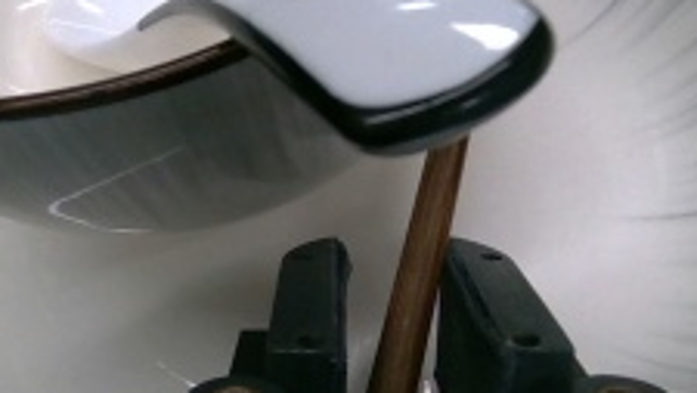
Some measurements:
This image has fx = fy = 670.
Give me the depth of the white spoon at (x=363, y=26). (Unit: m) 0.050
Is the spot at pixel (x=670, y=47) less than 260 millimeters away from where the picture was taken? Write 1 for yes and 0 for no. 1
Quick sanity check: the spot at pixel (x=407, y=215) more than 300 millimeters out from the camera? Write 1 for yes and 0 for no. 0
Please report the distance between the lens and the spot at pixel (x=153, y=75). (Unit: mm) 67
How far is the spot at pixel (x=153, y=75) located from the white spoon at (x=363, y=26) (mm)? 26
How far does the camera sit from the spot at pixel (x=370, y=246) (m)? 0.131
